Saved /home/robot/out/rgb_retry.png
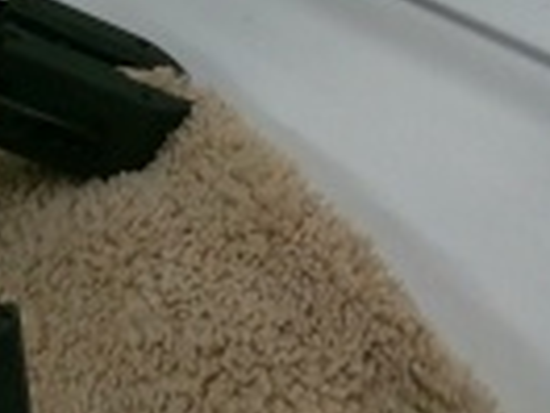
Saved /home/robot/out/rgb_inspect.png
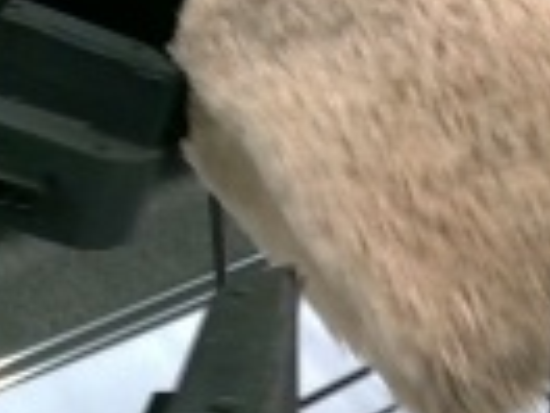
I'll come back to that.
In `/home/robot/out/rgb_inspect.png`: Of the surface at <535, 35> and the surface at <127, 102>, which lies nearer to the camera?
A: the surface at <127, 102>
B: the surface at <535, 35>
B
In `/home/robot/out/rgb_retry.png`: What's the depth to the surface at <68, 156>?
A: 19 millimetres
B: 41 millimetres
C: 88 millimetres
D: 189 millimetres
D
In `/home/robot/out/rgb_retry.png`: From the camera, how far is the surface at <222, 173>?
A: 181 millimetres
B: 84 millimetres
A
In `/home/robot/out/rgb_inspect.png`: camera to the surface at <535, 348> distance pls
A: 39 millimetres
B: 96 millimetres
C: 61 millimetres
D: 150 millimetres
D
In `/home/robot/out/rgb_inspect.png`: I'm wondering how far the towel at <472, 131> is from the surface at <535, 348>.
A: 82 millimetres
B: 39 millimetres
B
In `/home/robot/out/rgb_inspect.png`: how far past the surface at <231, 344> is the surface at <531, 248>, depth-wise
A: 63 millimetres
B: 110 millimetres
A
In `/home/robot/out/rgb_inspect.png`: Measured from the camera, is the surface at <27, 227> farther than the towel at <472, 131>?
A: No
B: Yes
B
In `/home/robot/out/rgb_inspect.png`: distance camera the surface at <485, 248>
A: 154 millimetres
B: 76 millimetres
A
